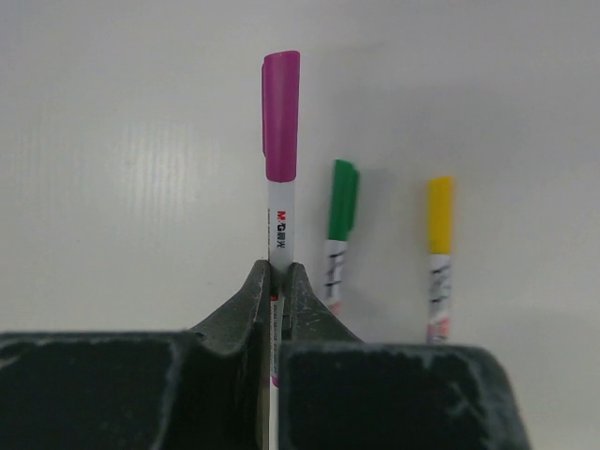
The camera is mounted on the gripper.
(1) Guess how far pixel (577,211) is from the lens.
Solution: about 19.3 cm
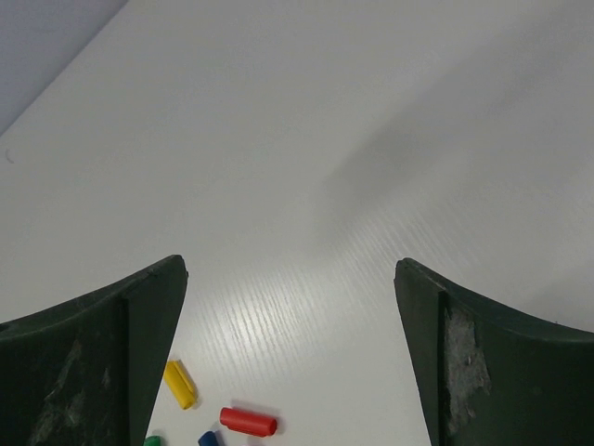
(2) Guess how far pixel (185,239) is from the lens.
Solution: about 32.7 cm
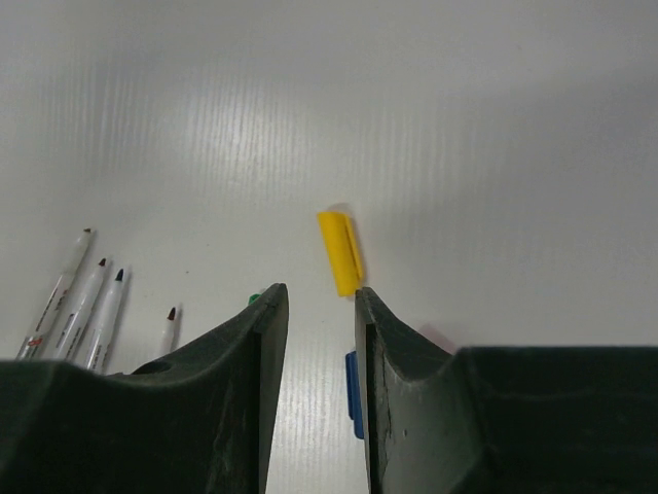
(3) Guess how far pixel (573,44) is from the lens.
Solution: about 17.3 cm
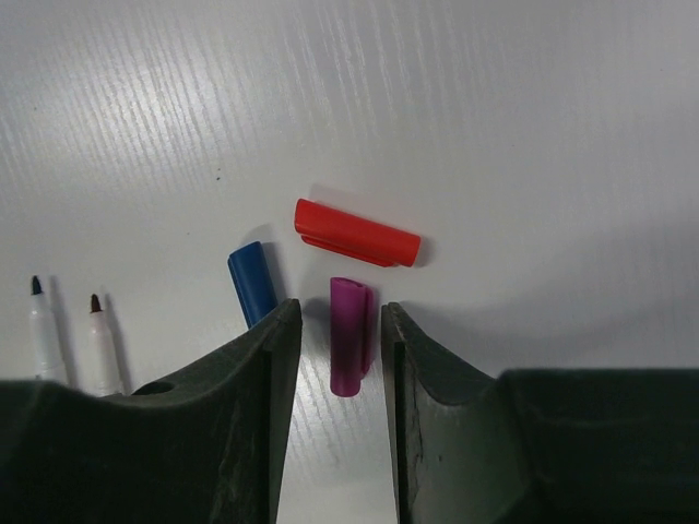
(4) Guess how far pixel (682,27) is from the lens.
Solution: about 12.4 cm
